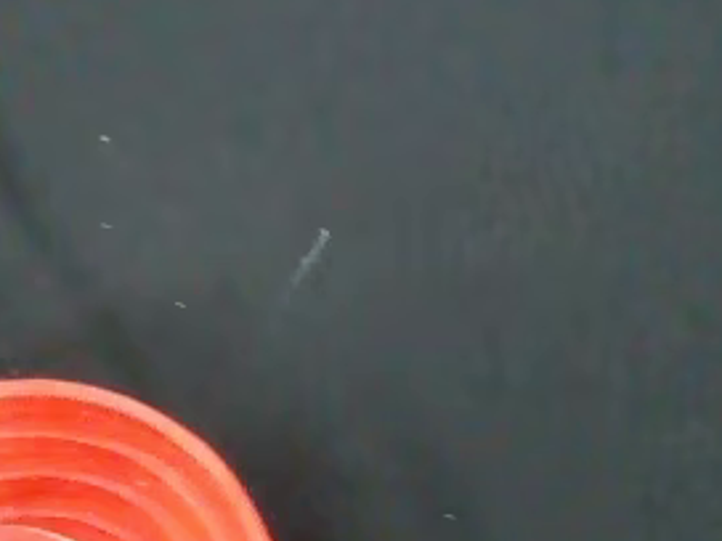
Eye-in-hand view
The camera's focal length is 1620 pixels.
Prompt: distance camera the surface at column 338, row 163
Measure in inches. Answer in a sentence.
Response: The estimated depth of the surface at column 338, row 163 from the camera is 13.0 inches.

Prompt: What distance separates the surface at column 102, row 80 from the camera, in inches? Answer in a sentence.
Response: Measured from the camera, the surface at column 102, row 80 is 13.7 inches away.

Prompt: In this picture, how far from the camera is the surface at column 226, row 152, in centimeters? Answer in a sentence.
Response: Measured from the camera, the surface at column 226, row 152 is 33.5 centimeters away.

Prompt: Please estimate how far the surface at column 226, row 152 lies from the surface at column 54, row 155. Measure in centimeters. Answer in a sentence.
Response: The 3D distance between the surface at column 226, row 152 and the surface at column 54, row 155 comes to 3.8 centimeters.

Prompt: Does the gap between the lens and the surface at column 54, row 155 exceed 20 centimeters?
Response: yes

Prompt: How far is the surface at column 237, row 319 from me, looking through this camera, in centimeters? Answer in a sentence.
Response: The surface at column 237, row 319 sits 31.6 centimeters from the camera.

